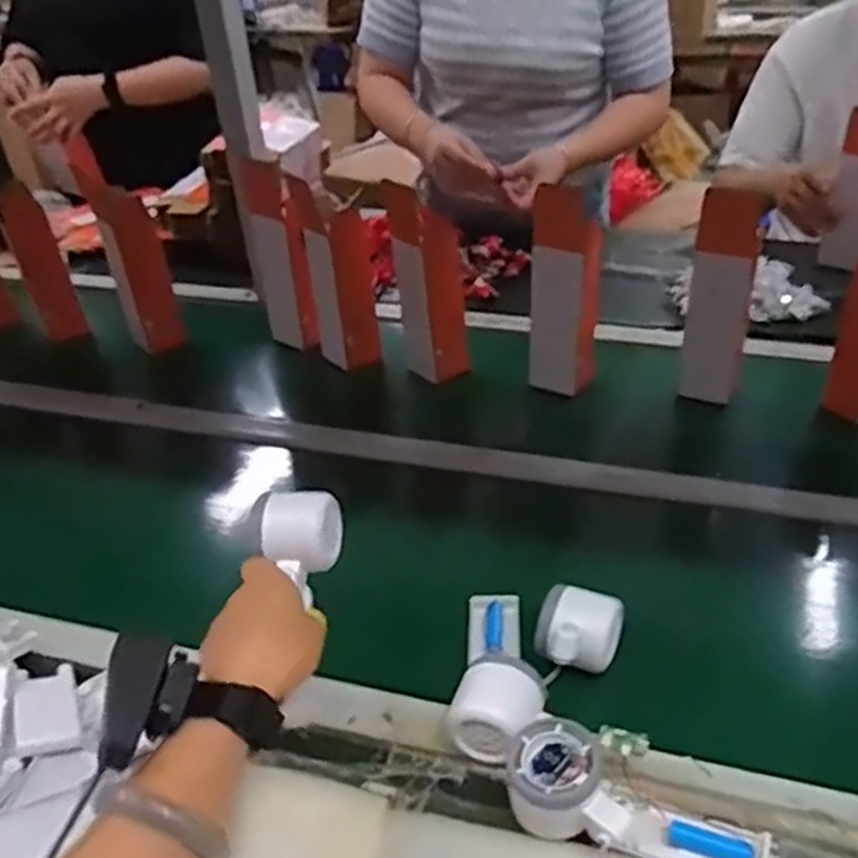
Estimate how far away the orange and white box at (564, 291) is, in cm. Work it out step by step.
Edges: (567, 185), (561, 395)
Real span ~ 24.4 cm
Span in pixels = sqrt((567 - 561)**2 + (395 - 185)**2) = 210 px
Focal length ~ 800 px
Distance = focal length * real span / span in pixels = 800 * 24.4 / 210 = 93.0 cm
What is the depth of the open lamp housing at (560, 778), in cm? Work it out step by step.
Edges: (512, 814), (629, 814)
Real span ~ 7.4 cm
Span in pixels = 629 - 512 = 117 px
Distance = focal length * real span / span in pixels = 800 * 7.4 / 117 = 50.6 cm
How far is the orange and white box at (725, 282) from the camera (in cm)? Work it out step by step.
Edges: (737, 190), (704, 403)
Real span ~ 24.6 cm
Span in pixels = sqrt((737 - 704)**2 + (403 - 190)**2) = 216 px
Distance = focal length * real span / span in pixels = 800 * 24.6 / 216 = 91.1 cm
